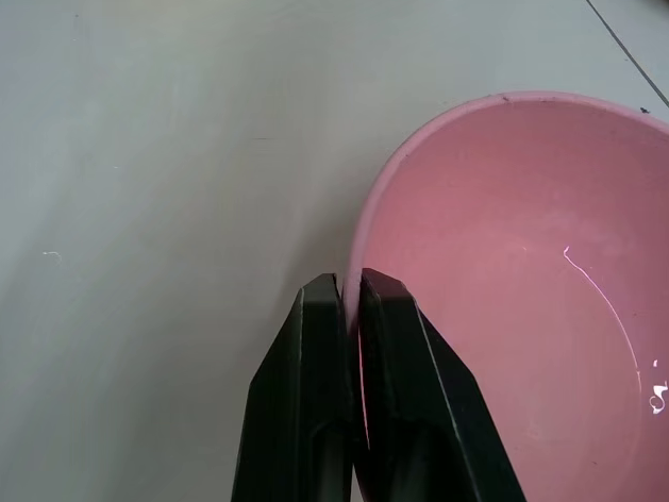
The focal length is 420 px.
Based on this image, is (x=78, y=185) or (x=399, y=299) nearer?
(x=399, y=299)

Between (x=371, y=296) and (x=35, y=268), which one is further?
(x=35, y=268)

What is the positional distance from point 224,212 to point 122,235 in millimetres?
38

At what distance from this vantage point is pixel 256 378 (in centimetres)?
6.7

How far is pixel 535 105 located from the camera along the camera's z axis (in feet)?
0.337

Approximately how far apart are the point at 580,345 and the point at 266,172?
0.426 feet

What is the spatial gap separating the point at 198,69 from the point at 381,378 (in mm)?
175

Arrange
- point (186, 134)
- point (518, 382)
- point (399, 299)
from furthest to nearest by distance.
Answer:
point (186, 134) → point (518, 382) → point (399, 299)

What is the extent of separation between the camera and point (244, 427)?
0.062 meters

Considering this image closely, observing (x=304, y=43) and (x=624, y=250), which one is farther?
(x=304, y=43)

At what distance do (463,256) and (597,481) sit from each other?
7.8cm

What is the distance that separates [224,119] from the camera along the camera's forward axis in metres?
0.179

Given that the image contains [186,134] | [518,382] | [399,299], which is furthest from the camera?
[186,134]

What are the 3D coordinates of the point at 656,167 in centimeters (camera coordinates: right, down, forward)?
(9.4, -2.4, 12.2)

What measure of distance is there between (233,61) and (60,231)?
4.23 inches

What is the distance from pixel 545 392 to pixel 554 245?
0.159 ft

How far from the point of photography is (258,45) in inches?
7.95

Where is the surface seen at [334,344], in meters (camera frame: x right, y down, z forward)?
(0.000, 0.015, 0.067)

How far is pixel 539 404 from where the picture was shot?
0.430 feet

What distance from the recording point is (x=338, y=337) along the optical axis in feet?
0.224

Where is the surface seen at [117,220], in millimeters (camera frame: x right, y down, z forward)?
(-81, -11, 154)

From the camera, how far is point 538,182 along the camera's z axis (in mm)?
133

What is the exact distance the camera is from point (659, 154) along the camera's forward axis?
11.9 cm
